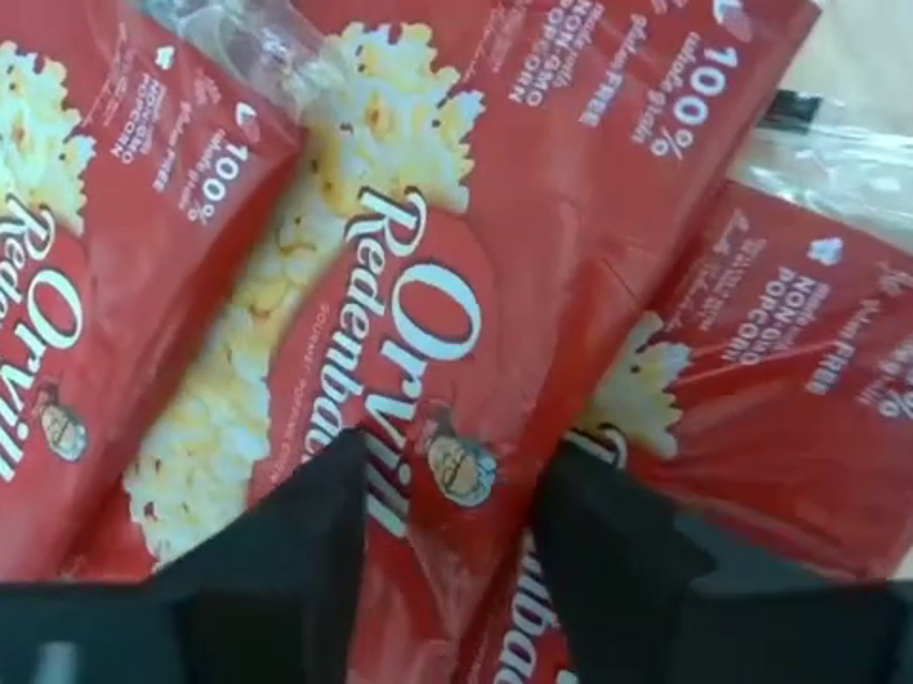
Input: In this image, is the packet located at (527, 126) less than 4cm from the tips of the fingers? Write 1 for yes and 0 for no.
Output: 0
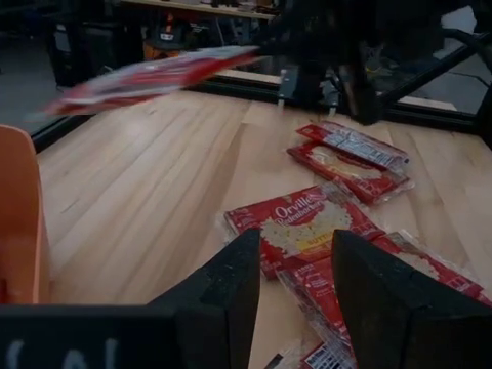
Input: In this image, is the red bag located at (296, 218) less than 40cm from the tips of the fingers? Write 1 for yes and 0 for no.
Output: 1
